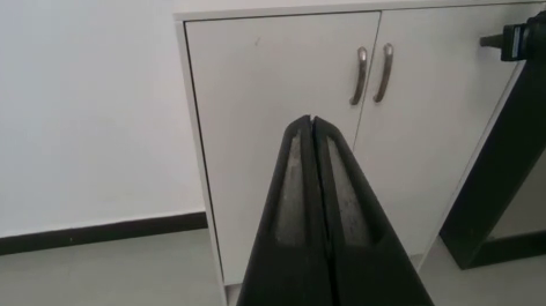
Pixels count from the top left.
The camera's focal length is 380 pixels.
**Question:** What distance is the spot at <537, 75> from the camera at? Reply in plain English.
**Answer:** The range from the camera to the spot at <537, 75> is 67.8 cm.

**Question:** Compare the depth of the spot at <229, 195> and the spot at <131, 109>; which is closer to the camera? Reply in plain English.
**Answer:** The nearer to the camera, of the spot at <229, 195> and the spot at <131, 109>, is the spot at <229, 195>.

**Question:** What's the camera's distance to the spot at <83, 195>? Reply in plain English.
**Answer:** From the lens, the spot at <83, 195> is about 92.9 cm away.

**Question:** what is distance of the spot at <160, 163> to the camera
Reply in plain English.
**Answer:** From the lens, the spot at <160, 163> is about 90.6 cm away.

